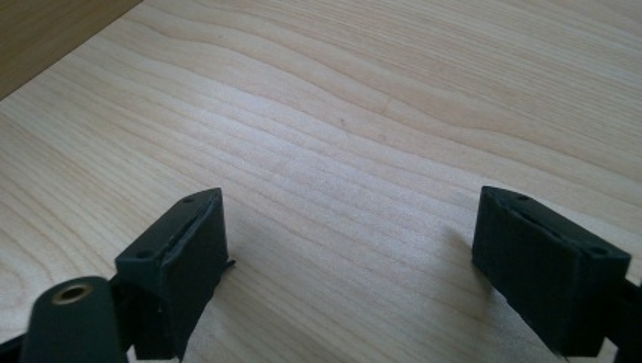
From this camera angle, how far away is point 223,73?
14.1cm

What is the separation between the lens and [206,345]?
0.09 meters

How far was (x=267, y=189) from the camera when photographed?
11.3 centimetres

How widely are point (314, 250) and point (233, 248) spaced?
2.5 centimetres

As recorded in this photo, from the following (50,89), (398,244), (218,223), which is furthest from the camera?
(50,89)

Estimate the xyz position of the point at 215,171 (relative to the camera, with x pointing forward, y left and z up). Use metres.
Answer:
(0.117, 0.037, 0.003)

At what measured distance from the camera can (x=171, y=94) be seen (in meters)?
0.14

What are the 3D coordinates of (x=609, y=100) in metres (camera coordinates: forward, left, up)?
(0.133, -0.117, 0.033)

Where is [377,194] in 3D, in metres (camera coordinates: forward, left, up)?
(0.112, -0.020, -0.004)

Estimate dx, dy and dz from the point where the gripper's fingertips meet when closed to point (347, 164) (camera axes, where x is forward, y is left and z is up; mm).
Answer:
(6, -1, 13)

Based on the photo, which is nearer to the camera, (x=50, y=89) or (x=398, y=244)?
(x=398, y=244)

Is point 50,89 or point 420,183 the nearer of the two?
point 420,183

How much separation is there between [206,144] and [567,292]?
0.372ft

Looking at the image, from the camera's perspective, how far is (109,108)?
0.13m

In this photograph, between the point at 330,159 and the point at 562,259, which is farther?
the point at 330,159

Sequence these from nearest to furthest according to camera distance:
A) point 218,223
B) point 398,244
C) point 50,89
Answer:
point 218,223 < point 398,244 < point 50,89

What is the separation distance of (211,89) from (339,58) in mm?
57

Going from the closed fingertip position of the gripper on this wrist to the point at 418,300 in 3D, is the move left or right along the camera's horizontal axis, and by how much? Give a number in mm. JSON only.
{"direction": "right", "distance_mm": 20}

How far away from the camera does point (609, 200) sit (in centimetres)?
11.1

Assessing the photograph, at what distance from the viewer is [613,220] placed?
0.353 ft

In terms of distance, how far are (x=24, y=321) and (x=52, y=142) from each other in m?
0.07

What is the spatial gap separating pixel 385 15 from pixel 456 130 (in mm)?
74

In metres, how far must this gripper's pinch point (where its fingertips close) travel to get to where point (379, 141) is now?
0.03

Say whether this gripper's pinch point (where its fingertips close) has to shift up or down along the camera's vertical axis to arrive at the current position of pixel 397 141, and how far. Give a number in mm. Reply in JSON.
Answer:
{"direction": "up", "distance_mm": 22}

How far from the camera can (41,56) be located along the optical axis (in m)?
0.14

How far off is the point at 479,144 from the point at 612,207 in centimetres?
4.7

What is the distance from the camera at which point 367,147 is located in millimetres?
122
